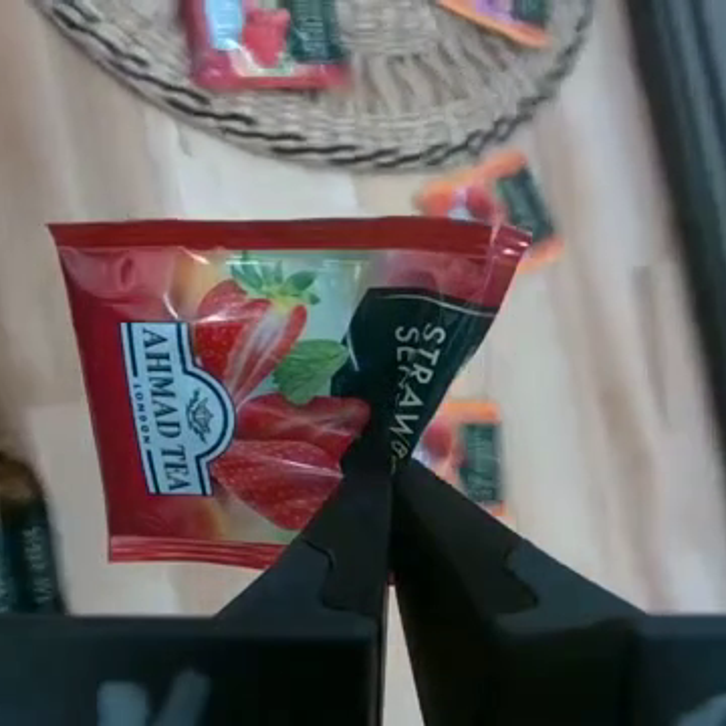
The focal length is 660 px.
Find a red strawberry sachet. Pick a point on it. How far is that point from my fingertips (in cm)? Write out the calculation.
Where the fingertips would meet: pixel (394, 481), depth: about 10.9 cm
Red strawberry sachet: pixel (267, 43), depth: about 30.4 cm
Forward = object depth - fingertip depth = 30.4 - 10.9 = 19.5 cm
Right of the fingertips: about -4.0 cm
Down from the fingertips: about -16.9 cm
Total distance = sqrt(forward^2 + right^2 + down^2) = sqrt(19.5^2 + (-4.0)^2 + (-16.9)^2) = 26.1 cm
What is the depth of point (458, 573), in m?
0.068
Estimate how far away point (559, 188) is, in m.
0.388
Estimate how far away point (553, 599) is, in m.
0.061
